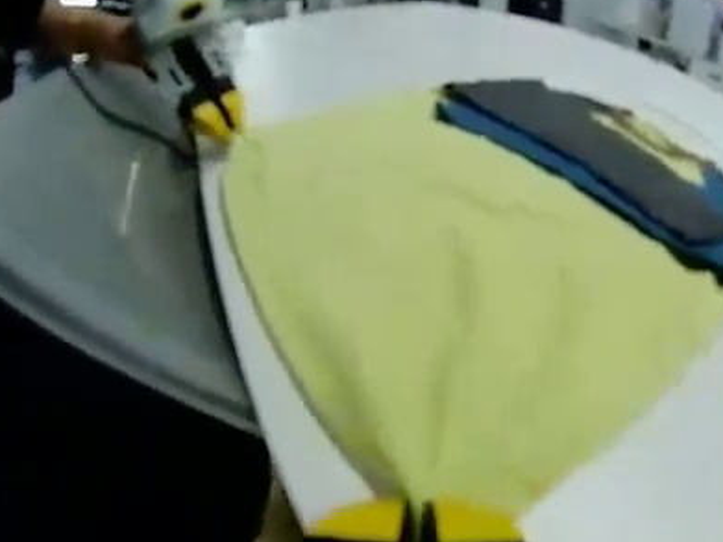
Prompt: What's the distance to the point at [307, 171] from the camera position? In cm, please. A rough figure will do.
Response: roughly 28 cm

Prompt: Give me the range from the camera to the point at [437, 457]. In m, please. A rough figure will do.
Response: roughly 0.12 m

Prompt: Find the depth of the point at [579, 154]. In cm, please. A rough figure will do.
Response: roughly 27 cm

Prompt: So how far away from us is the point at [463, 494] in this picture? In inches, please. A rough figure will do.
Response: roughly 4 in

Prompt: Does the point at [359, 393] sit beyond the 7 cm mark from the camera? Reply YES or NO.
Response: YES

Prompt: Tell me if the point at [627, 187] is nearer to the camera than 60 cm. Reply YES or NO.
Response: YES

